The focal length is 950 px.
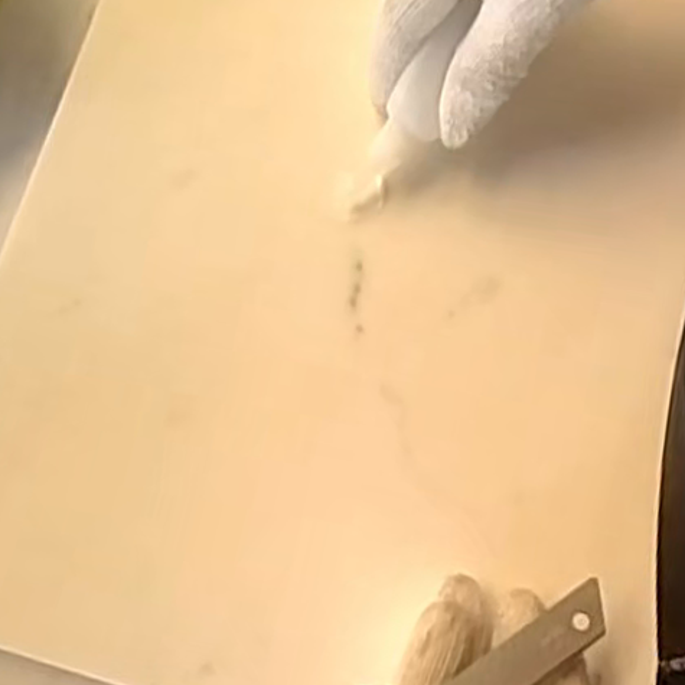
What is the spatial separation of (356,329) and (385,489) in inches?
2.62

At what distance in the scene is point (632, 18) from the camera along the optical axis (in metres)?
0.415

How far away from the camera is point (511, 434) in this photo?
1.303ft

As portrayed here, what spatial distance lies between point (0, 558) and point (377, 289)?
18.5 centimetres

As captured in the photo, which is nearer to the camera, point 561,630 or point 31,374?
point 561,630

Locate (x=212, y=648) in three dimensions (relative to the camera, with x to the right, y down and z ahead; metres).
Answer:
(-0.050, 0.117, 0.391)

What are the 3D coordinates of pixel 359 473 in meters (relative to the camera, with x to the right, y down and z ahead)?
(0.008, 0.053, 0.402)

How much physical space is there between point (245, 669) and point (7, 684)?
0.094 metres

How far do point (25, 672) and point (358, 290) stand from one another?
20.0cm

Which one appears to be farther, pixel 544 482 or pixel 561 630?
pixel 544 482

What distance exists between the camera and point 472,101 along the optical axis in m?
0.367

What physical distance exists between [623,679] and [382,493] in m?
0.117

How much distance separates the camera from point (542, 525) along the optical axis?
39.4cm

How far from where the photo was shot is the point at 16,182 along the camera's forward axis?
415mm

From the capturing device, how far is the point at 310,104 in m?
0.418

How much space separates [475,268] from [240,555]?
15.1 centimetres

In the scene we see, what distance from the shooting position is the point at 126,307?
402mm

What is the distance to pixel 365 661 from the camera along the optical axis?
0.392 meters

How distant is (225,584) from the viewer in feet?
1.295

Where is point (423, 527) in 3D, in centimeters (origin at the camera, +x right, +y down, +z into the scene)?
(3.3, 7.4, 40.0)

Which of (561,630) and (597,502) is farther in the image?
(597,502)
